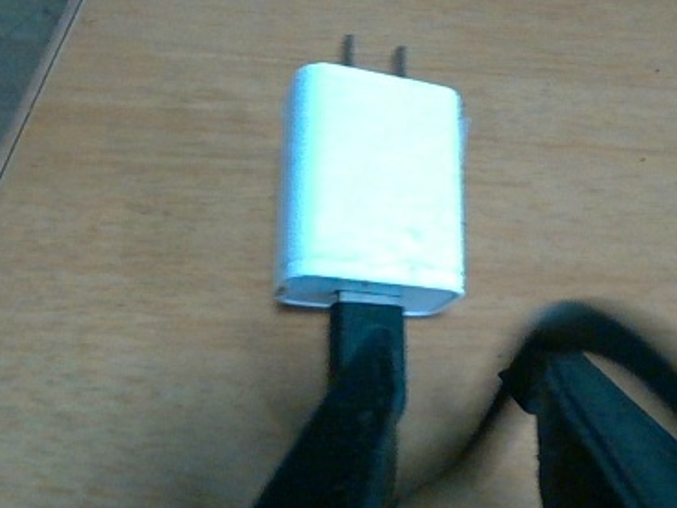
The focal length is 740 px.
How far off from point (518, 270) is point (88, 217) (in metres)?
0.10

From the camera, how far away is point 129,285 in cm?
16.7

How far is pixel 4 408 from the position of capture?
14.7 centimetres

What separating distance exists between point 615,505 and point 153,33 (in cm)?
20.2

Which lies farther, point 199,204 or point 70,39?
point 70,39

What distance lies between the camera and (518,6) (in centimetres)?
25.7

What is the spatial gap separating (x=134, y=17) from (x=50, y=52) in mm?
28

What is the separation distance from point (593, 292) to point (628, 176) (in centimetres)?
4.7

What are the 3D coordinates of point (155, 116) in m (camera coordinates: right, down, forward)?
(-0.051, -0.038, 0.204)

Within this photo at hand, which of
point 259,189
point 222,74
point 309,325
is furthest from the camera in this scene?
point 222,74

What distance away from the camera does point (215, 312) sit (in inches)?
6.47

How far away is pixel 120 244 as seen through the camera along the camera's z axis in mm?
174

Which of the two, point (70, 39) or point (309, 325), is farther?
point (70, 39)

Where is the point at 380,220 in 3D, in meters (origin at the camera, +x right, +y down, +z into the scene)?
(0.009, -0.007, 0.153)

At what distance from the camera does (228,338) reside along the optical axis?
0.16 m

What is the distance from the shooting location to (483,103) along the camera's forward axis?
219 millimetres

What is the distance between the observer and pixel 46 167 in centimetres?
18.9

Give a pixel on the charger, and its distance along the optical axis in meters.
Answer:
(367, 193), 0.156 meters
